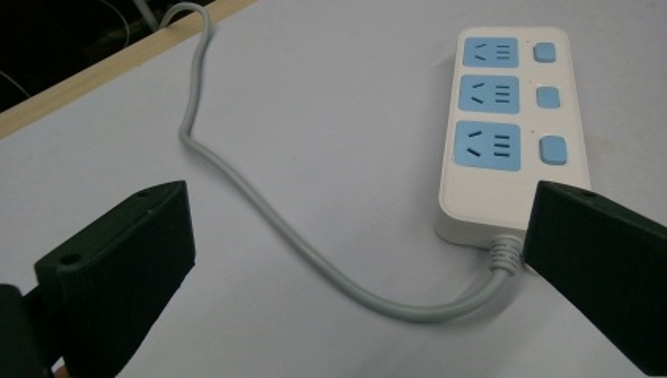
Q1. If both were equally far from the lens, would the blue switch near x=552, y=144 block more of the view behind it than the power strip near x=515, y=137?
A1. No.

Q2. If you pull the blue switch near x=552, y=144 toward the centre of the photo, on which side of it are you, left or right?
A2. Left.

